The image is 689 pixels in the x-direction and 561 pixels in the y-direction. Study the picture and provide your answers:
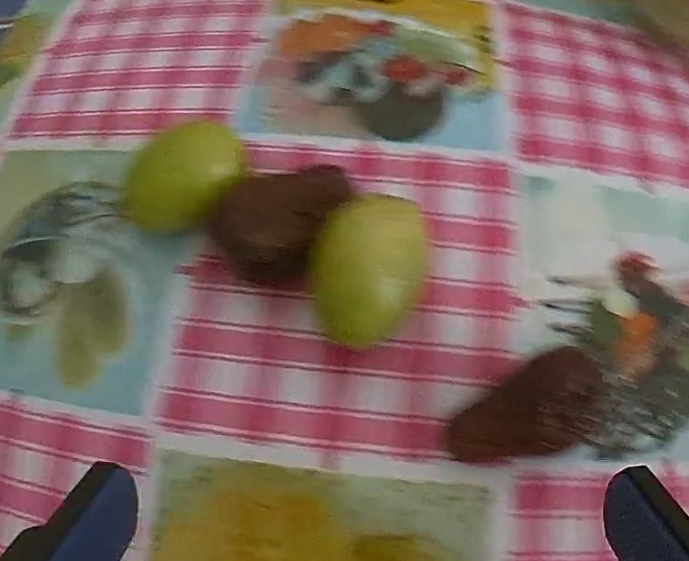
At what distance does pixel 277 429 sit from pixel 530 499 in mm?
90

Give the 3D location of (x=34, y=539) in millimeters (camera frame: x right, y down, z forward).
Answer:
(-51, 42, 75)

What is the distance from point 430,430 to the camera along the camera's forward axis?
0.605ft

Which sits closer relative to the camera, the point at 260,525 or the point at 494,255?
the point at 260,525

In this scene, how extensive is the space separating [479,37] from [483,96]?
44 mm

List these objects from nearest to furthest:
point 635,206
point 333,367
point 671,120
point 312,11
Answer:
point 333,367 → point 635,206 → point 671,120 → point 312,11

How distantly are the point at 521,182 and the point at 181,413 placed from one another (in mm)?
161

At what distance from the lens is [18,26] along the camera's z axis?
285 millimetres

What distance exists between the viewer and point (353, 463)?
18.0 cm

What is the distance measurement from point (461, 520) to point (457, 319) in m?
0.072

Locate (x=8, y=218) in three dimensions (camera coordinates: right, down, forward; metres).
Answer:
(-0.154, -0.029, 0.225)

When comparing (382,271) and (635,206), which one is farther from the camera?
(635,206)

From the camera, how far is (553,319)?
201 millimetres

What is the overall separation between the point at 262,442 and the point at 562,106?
0.198 m

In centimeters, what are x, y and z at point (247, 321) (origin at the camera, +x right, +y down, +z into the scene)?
(-3.5, 1.5, 20.2)

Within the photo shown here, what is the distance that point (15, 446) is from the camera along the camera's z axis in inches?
7.12

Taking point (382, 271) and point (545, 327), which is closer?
point (382, 271)

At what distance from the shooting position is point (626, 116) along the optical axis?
0.239 m

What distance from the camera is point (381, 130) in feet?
0.773

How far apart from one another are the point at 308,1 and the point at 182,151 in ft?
0.454

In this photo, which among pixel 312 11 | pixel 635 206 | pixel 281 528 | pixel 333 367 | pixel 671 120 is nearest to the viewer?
pixel 281 528

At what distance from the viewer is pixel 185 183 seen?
19.2 centimetres

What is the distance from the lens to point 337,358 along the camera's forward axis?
0.196 m
